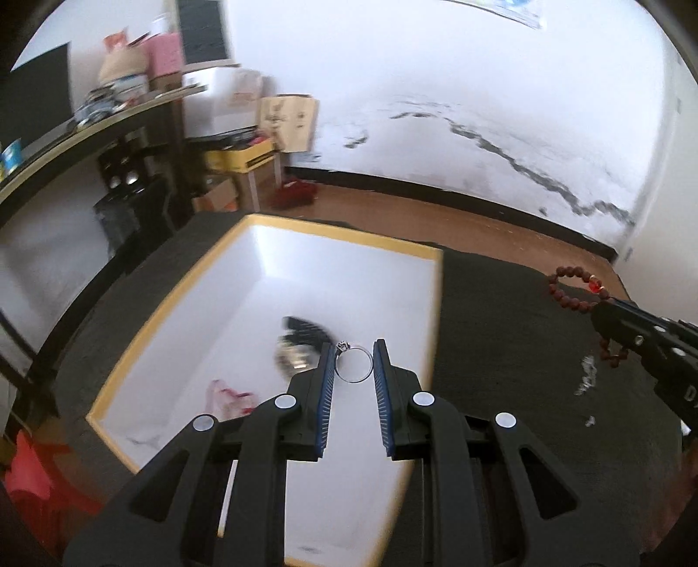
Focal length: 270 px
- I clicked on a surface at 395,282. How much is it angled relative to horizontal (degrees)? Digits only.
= 90
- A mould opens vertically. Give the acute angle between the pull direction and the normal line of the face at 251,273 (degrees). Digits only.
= 88
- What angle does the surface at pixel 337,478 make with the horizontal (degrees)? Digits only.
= 0
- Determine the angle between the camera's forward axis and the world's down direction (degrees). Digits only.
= 45
